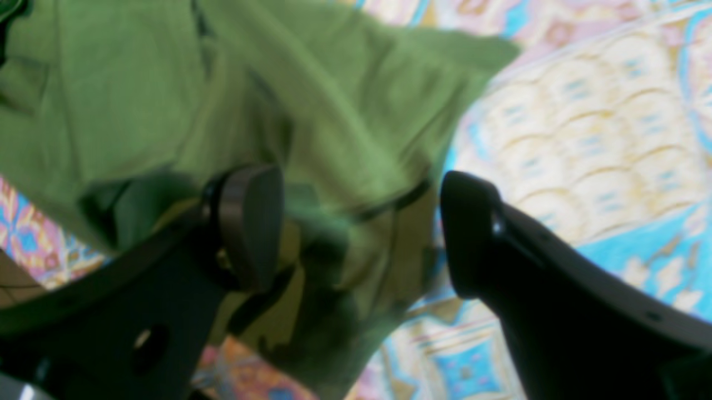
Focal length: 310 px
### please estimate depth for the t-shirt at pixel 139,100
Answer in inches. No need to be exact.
6 inches

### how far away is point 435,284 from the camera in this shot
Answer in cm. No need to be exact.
16 centimetres

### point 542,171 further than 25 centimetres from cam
No

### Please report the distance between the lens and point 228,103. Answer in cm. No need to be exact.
14 centimetres

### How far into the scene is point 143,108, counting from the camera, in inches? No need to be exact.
6 inches

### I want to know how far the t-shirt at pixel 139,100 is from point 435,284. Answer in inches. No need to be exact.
7 inches

